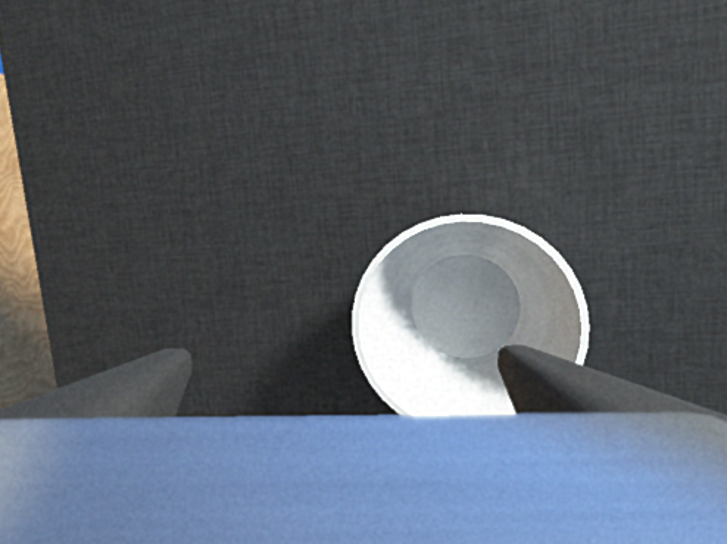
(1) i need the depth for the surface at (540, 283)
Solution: 10.3 in.
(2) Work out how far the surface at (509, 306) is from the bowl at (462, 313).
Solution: 0.9 in.
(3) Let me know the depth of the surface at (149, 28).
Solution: 11.2 in.
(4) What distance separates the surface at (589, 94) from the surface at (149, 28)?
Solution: 8.6 in.
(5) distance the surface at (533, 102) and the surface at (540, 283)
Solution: 3.3 in.
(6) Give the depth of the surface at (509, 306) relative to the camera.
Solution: 10.9 in.
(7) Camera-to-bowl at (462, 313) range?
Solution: 11.1 in.
